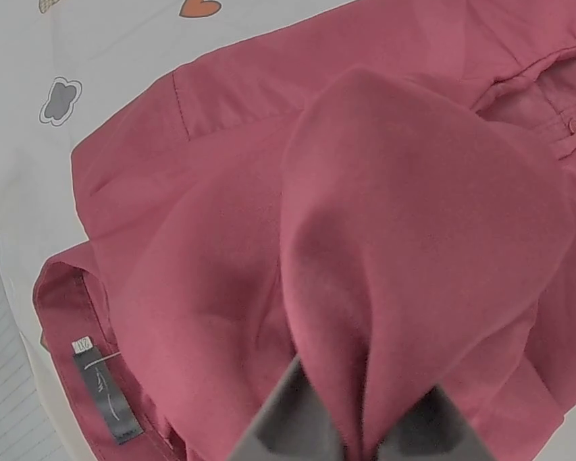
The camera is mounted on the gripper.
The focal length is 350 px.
How far is the spot at (230, 11) from the spot at (340, 23) (centimetres)? Roughly is fine.
~12 cm
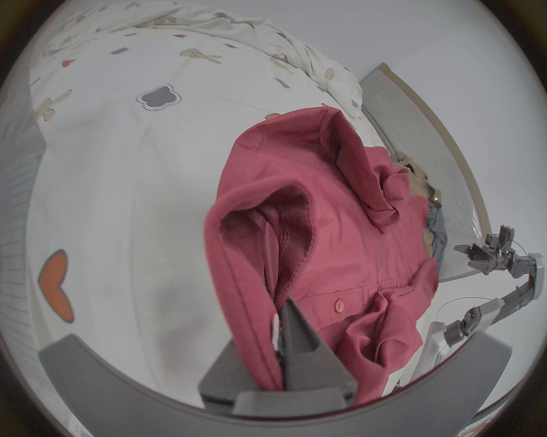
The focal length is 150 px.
How far is the spot at (318, 136) from the spot at (271, 106) (centimetres)? Roughly is fine.
~9 cm
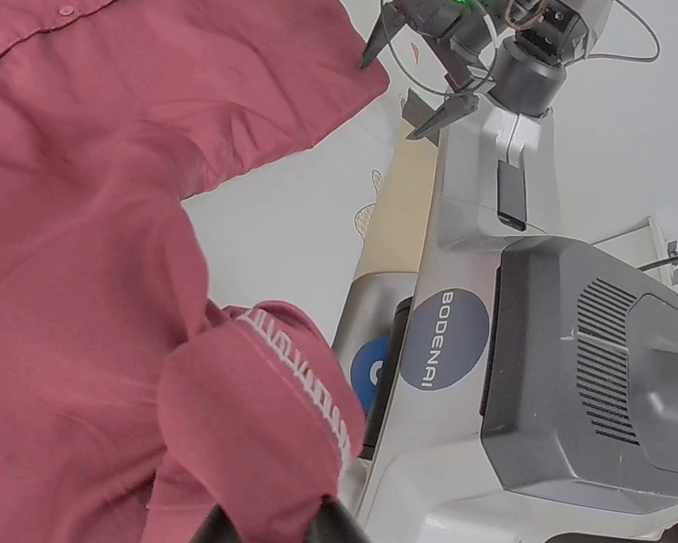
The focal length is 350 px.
How far is the spot at (13, 98) from the spot at (269, 258) (centimetres)? Roughly is fine.
~21 cm
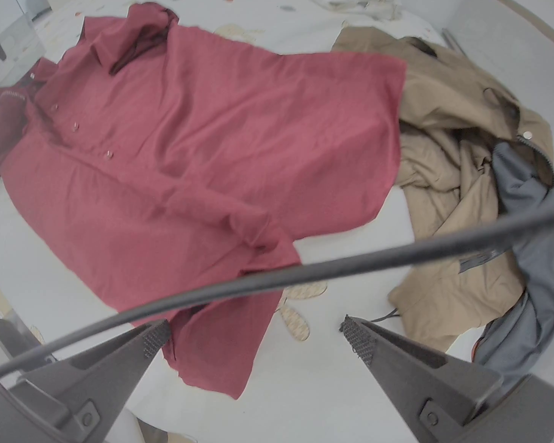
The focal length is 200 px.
How far is the spot at (343, 126) from the spot at (153, 281) (centimetres)? Roughly is fine.
~21 cm
